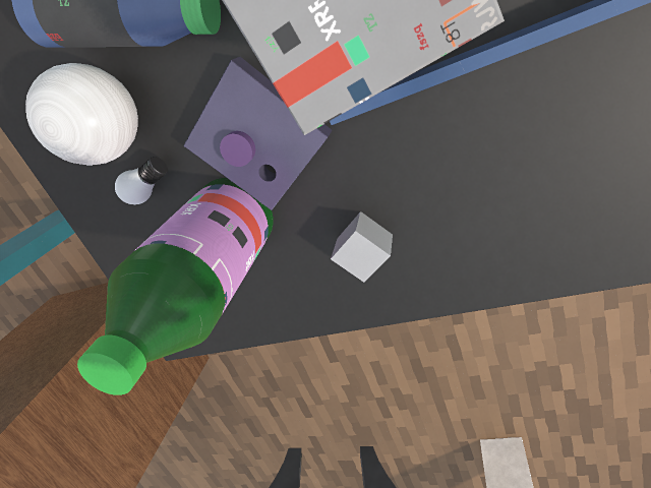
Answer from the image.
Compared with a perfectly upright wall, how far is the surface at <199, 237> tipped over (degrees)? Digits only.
0

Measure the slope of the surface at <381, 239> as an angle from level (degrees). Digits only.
90

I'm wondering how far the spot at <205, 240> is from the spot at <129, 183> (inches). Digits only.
5

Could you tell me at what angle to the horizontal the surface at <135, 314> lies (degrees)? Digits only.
59

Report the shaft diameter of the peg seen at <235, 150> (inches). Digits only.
1

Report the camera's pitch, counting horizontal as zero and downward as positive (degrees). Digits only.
58

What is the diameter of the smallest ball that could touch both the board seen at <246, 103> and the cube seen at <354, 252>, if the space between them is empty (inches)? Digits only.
2

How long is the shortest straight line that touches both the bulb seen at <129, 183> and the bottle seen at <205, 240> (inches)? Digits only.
1

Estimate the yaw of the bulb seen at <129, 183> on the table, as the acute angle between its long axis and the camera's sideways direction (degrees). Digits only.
38

